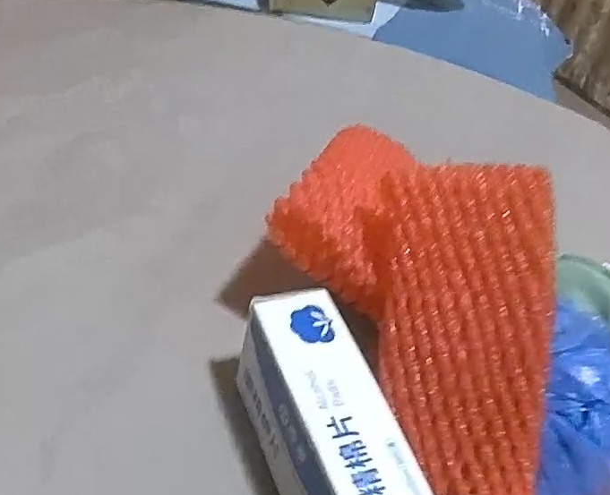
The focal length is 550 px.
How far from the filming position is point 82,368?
230 millimetres

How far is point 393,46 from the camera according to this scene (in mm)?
566

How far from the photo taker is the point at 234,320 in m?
0.26

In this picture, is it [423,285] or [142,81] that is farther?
[142,81]

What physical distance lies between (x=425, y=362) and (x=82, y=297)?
17.0cm

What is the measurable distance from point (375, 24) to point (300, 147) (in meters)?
0.32

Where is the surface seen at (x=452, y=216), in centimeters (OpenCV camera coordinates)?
(5.3, -1.3, 19.5)

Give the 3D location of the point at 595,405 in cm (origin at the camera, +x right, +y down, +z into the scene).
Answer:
(11.5, 5.5, 18.8)

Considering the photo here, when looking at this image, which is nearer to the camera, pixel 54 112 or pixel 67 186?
pixel 67 186

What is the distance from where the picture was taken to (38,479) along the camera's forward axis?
18.8cm

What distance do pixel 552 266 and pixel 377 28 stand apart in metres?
0.50

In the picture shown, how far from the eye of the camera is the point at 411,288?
0.655 feet

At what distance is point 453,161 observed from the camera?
406 mm

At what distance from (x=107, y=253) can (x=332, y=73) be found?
0.948ft

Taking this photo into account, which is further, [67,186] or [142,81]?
[142,81]

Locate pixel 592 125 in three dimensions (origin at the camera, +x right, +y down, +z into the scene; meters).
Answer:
(0.304, -0.146, 0.526)

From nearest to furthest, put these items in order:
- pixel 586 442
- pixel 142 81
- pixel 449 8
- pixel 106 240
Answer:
pixel 586 442 → pixel 106 240 → pixel 142 81 → pixel 449 8

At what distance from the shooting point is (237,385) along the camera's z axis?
233mm

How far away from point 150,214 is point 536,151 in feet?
1.07

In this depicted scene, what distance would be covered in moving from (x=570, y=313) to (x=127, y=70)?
1.326 ft

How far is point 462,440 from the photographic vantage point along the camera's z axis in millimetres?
188

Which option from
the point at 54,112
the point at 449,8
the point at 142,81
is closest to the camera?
the point at 54,112

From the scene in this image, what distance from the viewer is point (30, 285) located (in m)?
0.26
